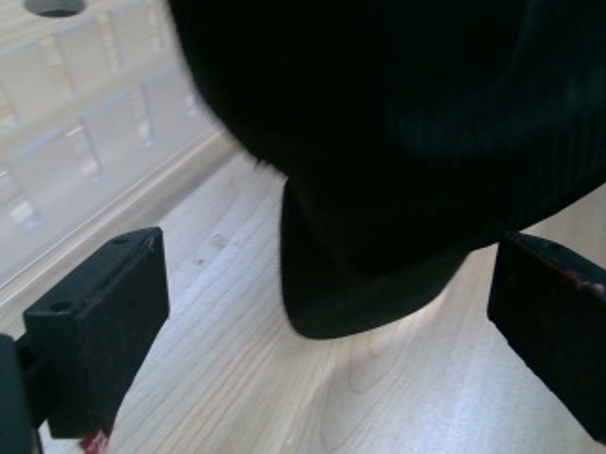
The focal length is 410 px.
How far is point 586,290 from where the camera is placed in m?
0.07

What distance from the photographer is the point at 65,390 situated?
0.07 metres

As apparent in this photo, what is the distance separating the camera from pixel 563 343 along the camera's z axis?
0.08 m

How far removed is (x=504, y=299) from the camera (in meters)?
0.10

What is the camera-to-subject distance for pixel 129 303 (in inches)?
3.18

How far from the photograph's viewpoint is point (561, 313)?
7.9cm

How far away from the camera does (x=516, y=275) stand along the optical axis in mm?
92

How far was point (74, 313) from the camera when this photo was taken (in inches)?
2.50

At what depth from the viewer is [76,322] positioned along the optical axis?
6.3cm

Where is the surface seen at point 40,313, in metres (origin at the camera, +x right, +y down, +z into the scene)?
(-0.041, 0.014, 0.063)

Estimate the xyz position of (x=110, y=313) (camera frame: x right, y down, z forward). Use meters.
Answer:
(-0.035, 0.016, 0.073)

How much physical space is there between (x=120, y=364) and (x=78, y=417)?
0.46 inches

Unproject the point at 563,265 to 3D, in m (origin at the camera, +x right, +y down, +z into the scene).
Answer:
(0.050, 0.007, 0.080)
